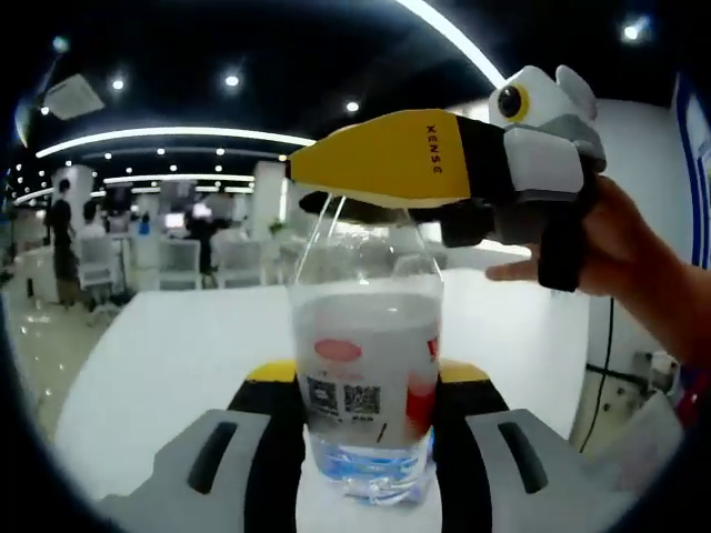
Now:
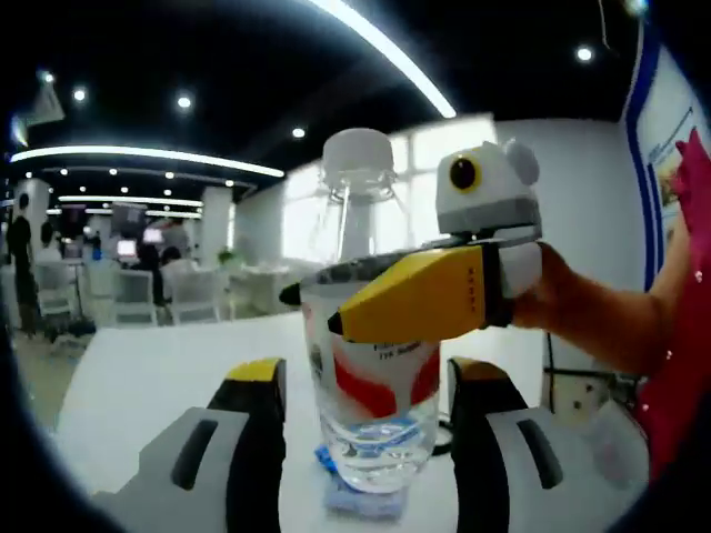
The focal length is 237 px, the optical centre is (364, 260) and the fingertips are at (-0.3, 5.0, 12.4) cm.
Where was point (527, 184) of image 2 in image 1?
[580, 108]
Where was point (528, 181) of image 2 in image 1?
[582, 105]
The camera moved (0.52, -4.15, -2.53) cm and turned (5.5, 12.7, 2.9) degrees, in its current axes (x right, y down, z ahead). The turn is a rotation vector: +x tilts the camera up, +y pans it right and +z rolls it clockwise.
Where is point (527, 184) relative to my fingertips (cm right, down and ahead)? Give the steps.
Same point in image 1: (580, 108)
Lens distortion: too large to triangulate
Estimated depth: about 13.3 cm
Right of the camera: about 11.6 cm
Down from the camera: about -5.4 cm
From the fingertips = (right, down, depth) - fingertips = (11.6, -5.4, 13.3) - (-0.3, 5.0, 12.4) = (11.9, -10.4, 0.9) cm
Between the fingers? no
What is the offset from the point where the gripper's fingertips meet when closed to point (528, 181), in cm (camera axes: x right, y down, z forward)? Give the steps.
Same point in image 1: (582, 105)
Lens distortion: too large to triangulate
Estimated depth: about 13.5 cm
Right of the camera: about 11.9 cm
Down from the camera: about -5.8 cm
From the fingertips = (right, down, depth) - fingertips = (11.9, -5.8, 13.5) - (-0.3, 5.0, 12.4) = (12.2, -10.8, 1.1) cm
Between the fingers? no
